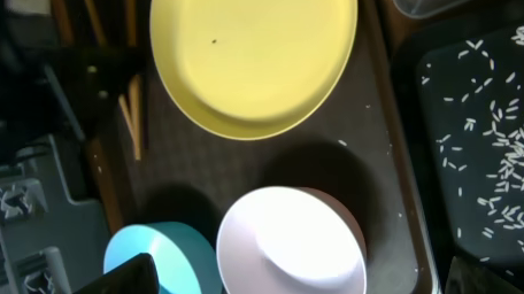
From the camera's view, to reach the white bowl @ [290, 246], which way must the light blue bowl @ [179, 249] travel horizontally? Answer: right
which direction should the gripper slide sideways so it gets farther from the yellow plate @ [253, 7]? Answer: right
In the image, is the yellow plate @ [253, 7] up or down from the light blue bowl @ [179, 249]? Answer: up
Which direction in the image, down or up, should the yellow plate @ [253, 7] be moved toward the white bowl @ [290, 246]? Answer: down
